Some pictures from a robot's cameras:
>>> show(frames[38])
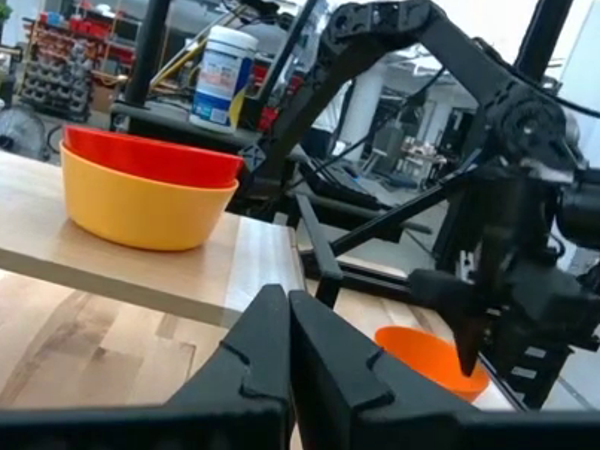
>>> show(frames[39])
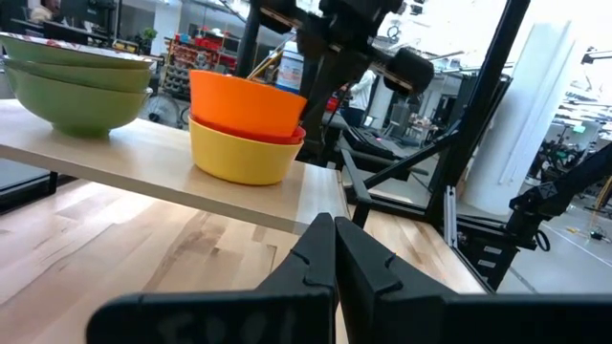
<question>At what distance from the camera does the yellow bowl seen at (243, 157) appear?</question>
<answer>0.274 meters</answer>
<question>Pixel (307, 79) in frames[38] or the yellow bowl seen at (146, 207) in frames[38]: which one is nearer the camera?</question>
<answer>The yellow bowl seen at (146, 207) in frames[38]</answer>
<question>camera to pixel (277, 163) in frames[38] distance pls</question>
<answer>0.689 meters</answer>
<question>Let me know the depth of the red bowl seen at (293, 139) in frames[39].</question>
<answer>0.299 meters</answer>
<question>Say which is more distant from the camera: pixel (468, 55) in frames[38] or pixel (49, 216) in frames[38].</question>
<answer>Pixel (468, 55) in frames[38]</answer>
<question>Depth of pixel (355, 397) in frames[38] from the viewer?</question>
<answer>0.063 meters</answer>
